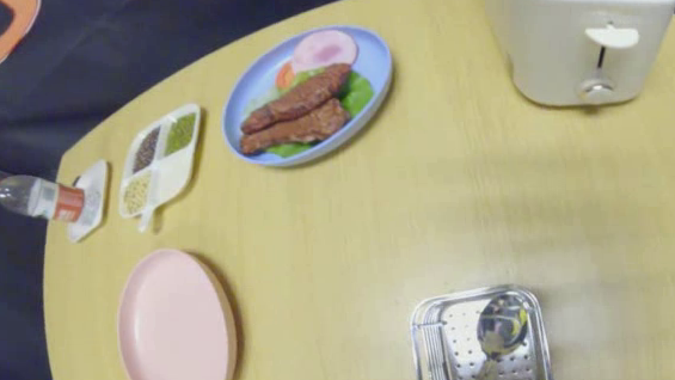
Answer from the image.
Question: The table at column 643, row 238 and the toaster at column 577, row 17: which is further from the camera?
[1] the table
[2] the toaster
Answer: 1

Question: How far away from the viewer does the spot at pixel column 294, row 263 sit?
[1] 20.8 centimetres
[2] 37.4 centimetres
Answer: 2

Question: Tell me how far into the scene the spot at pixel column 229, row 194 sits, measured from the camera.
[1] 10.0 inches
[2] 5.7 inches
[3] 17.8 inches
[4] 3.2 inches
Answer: 3

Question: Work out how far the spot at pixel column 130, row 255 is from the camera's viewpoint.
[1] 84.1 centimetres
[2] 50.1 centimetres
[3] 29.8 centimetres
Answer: 2

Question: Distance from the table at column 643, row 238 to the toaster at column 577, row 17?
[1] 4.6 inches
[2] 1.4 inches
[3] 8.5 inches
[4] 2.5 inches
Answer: 3

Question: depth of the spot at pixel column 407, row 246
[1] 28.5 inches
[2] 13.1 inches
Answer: 2

